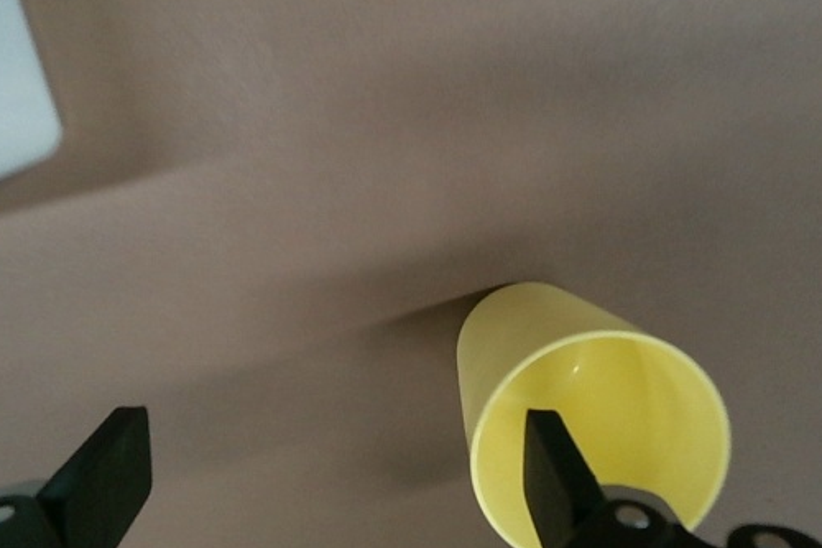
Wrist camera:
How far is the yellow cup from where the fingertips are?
11 centimetres
